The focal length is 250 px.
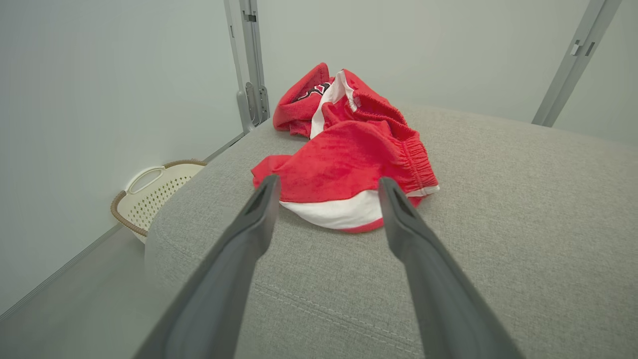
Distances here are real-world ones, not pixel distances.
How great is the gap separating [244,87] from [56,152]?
22.95 inches

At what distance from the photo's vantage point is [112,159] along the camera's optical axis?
0.535 m

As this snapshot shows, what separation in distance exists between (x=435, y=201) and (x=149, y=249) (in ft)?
1.072

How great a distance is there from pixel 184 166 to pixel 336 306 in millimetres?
637

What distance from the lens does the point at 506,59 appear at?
630mm

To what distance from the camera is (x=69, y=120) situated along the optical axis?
17.52 inches

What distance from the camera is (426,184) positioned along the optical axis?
0.223 meters

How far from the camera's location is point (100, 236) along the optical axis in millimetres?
543

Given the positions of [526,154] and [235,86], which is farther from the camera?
[235,86]

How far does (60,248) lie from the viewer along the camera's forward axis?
1.553 ft

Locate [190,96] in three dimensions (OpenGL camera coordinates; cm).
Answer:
(-36.3, 21.8, -69.3)

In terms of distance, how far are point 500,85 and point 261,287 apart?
802 mm

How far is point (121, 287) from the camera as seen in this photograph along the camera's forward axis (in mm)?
512

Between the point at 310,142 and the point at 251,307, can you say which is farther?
the point at 310,142

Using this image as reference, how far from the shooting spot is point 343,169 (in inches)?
9.56

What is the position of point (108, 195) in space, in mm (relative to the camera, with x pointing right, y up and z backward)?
(-478, -54, -544)

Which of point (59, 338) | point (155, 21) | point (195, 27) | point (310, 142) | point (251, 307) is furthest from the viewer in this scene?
point (195, 27)

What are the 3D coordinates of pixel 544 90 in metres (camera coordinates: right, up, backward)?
(0.616, 0.221, -0.632)

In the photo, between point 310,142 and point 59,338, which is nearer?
point 310,142

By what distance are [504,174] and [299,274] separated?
271mm

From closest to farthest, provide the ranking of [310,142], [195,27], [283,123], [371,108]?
[310,142]
[371,108]
[283,123]
[195,27]

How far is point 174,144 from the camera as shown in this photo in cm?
68.0

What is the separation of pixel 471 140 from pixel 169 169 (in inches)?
27.93
